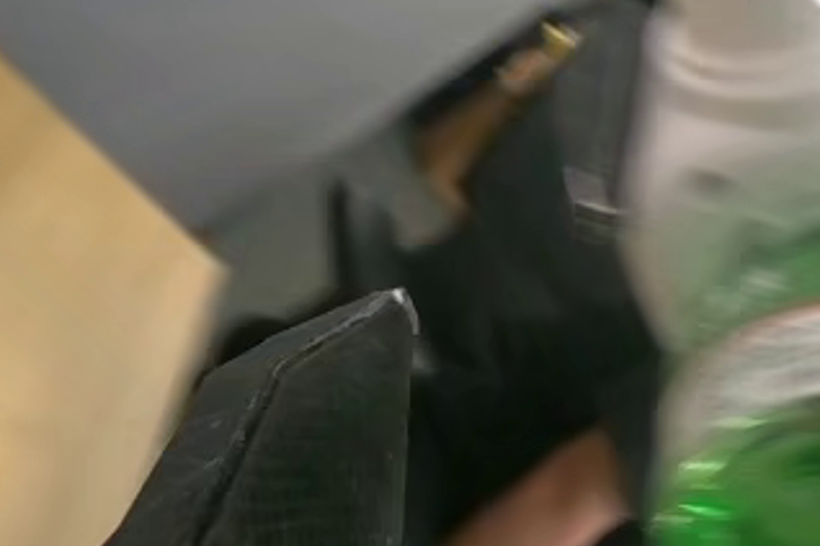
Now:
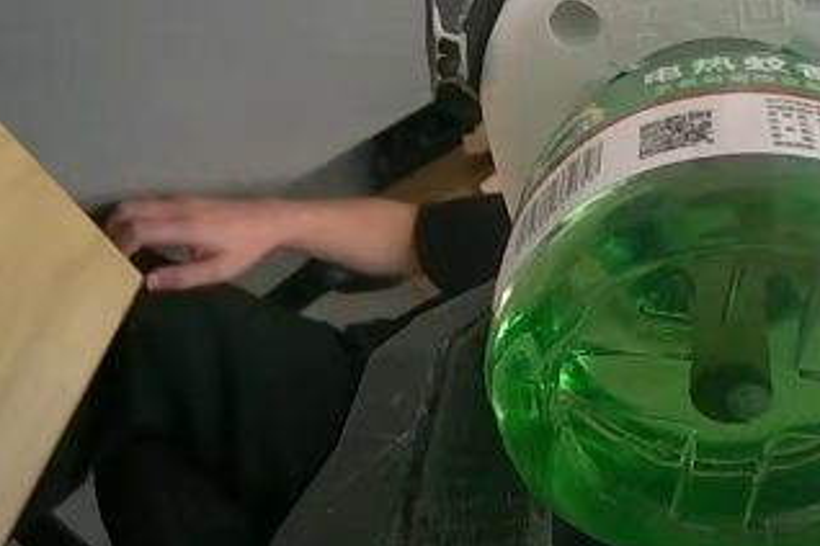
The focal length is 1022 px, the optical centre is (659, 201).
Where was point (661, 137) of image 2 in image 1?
moved
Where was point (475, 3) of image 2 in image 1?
moved
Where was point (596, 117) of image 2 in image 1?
moved
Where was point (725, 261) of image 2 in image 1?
moved
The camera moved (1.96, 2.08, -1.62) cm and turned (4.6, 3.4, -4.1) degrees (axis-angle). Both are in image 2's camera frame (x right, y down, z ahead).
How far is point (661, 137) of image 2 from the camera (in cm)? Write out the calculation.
Same point in image 1: it moved, so can't triangulate
Depth by eye ≈ 8.2 cm
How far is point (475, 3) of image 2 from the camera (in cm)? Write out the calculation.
Same point in image 1: it moved, so can't triangulate
Depth by eye ≈ 11.9 cm
